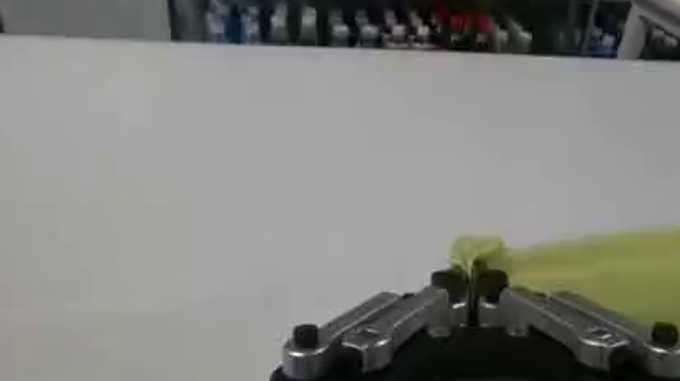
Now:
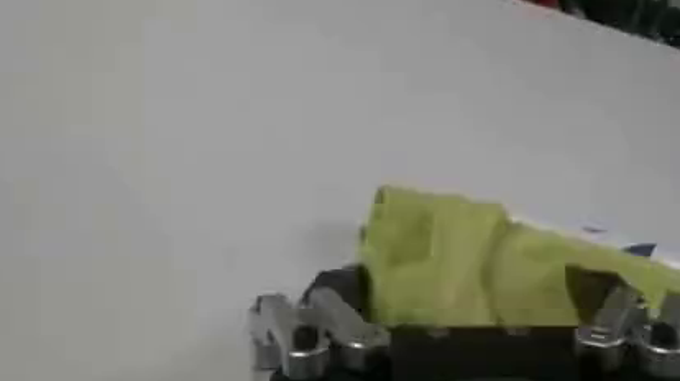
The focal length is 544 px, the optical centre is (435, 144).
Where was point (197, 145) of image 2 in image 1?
[218, 328]
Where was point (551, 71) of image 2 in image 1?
[517, 125]
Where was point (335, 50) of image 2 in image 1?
[314, 169]
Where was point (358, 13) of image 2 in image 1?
[323, 119]
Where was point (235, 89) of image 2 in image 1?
[234, 249]
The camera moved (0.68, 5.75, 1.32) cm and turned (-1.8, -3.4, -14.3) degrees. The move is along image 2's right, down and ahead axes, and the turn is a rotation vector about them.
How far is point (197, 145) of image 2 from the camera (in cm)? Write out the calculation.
In image 1: (218, 328)
Lens distortion: small
Without the rotation = (218, 328) rotated by (1.8, 3.4, 14.3) degrees = (221, 252)
Parallax in y = 252 - 145 = 107 px
Pixels from centre = 252 - 144 = 108 px
Depth = (focal length · move down - pixels from centre · move ahead) / parallax = (544 · 5.75 - 108 · 1.32) / 107 = (3128 - 142.56) / 107 = 2985.44 / 107 = 27.9 cm
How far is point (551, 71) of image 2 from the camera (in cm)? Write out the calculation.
In image 1: (517, 125)
Lens distortion: small
Without the rotation = (517, 125) rotated by (1.8, 3.4, 14.3) degrees = (554, 133)
Parallax in y = 133 - 71 = 62 px
Pixels from centre = 133 - 144 = -11 px
Depth = (focal length · move down - pixels from centre · move ahead) / parallax = (544 · 5.75 - (-11) · 1.32) / 62 = (3128 - (-14.52)) / 62 = 3142.52 / 62 = 50.7 cm
